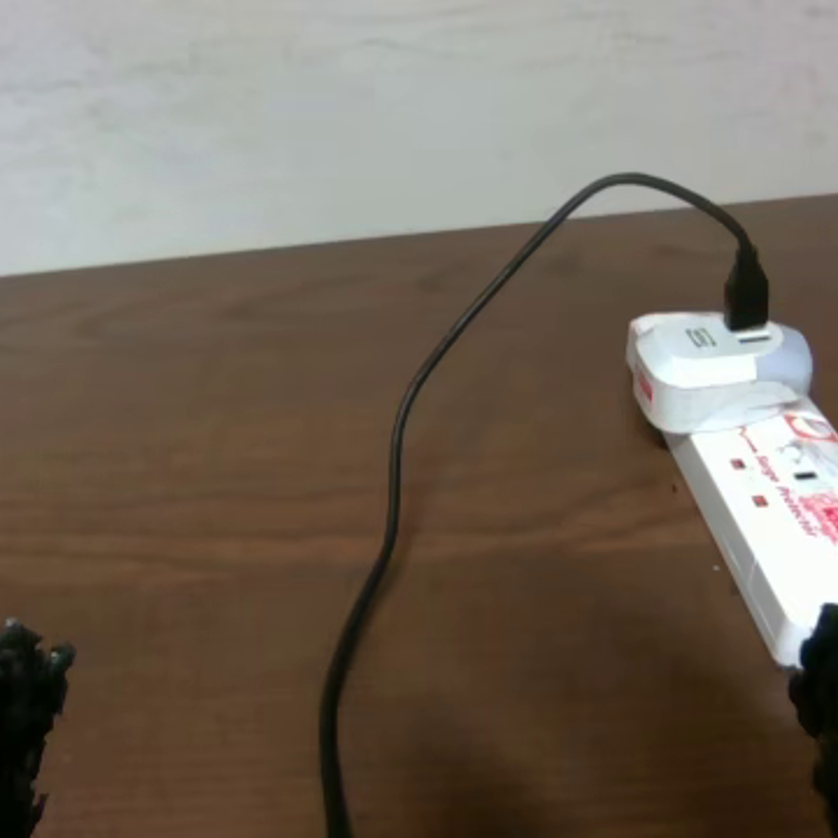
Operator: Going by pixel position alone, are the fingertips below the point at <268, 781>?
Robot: No.
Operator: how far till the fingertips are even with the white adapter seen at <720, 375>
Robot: 220 millimetres.
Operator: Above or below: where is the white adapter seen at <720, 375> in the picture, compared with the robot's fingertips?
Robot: Above.
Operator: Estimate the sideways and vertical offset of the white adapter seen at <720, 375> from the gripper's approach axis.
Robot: Right: 129 millimetres / down: 43 millimetres.
